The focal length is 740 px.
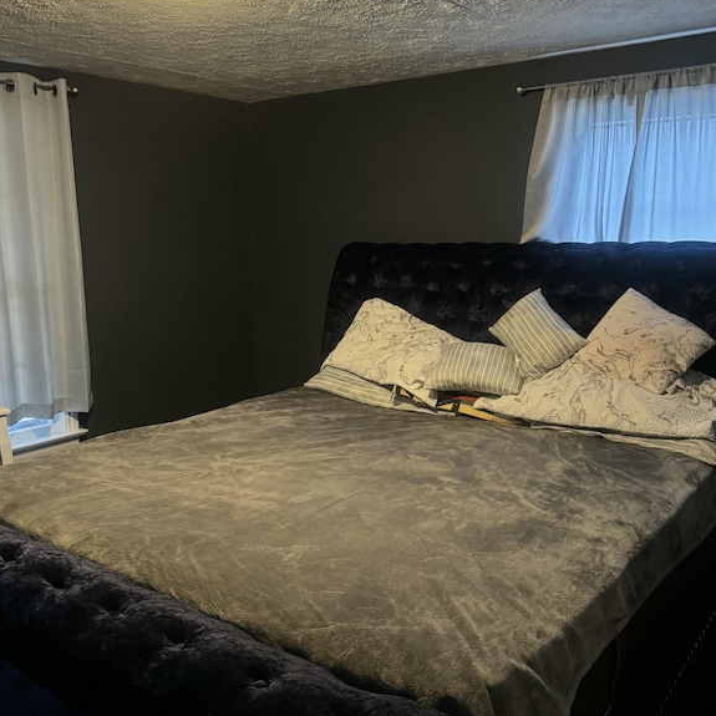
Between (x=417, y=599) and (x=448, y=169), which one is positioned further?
(x=448, y=169)

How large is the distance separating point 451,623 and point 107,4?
228cm

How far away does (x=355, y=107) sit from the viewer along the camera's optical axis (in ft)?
13.9

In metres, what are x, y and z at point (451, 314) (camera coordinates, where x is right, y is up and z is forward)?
(0.46, 0.22, 3.65)

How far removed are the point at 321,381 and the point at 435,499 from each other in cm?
157

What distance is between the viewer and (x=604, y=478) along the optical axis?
7.75ft

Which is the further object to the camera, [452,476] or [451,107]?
[451,107]

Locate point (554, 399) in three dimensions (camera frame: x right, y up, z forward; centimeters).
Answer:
(77, -16, 290)

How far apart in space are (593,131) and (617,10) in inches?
29.1

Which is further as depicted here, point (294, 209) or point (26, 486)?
point (294, 209)

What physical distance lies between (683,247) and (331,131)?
2141 mm

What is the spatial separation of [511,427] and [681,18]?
1717 millimetres

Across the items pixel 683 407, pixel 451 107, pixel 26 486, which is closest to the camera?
pixel 26 486

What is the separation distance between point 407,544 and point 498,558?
0.75ft

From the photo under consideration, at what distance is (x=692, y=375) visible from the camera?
2.93 meters

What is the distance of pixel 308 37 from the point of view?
3.02 meters

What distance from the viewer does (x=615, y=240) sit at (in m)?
3.43

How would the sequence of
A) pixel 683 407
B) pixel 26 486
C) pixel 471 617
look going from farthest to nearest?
pixel 683 407 → pixel 26 486 → pixel 471 617

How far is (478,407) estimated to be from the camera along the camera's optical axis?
123 inches

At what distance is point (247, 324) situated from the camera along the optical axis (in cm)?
488

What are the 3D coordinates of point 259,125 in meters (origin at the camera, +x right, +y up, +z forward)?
(-0.62, 1.48, 4.66)

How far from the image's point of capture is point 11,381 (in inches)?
142

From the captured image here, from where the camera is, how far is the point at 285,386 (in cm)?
486
